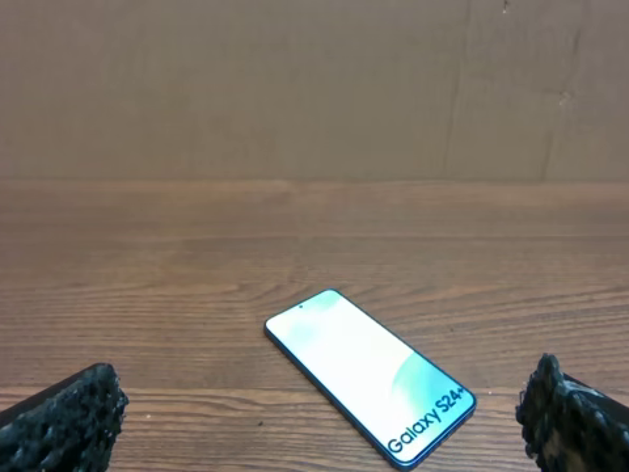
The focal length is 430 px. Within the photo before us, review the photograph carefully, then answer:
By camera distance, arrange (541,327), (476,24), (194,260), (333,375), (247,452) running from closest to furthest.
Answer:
1. (247,452)
2. (333,375)
3. (541,327)
4. (194,260)
5. (476,24)

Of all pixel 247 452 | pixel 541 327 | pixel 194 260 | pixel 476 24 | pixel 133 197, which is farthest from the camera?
pixel 133 197

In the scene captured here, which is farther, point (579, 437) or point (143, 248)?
point (143, 248)

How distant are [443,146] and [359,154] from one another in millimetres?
117

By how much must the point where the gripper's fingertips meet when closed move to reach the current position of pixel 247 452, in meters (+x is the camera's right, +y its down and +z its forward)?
(-0.043, 0.097, 0.163)

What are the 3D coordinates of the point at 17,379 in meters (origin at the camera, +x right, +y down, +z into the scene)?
(-0.213, 0.103, 0.311)

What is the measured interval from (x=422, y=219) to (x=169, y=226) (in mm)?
299

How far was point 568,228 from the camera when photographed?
480 millimetres

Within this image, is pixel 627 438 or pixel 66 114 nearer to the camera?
pixel 627 438

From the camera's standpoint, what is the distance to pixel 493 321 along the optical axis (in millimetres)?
351

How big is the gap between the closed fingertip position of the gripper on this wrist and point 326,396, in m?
0.208

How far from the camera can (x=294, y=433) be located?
268mm

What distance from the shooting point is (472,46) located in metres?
0.520

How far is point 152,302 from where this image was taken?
0.383m

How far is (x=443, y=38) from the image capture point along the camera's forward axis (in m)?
0.517

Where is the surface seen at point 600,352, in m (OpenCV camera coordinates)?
(0.222, 0.090, 0.319)

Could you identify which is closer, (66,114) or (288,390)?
(288,390)

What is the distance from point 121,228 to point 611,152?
2.164ft

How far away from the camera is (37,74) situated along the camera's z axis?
55.7 cm

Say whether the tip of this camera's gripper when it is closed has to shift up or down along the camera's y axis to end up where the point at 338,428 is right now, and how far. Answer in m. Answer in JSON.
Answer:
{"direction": "down", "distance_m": 0.088}

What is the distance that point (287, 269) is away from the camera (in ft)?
1.390

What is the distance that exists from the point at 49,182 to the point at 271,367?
19.72 inches

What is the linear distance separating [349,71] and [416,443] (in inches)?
17.36

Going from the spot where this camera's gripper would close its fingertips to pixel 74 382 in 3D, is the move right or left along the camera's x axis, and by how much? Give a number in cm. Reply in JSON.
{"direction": "left", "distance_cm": 4.8}

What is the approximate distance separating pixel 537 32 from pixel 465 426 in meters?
0.478

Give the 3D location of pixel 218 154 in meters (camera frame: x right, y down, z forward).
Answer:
(-0.134, -0.114, 0.601)

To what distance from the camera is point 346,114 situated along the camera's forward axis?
1.859 ft
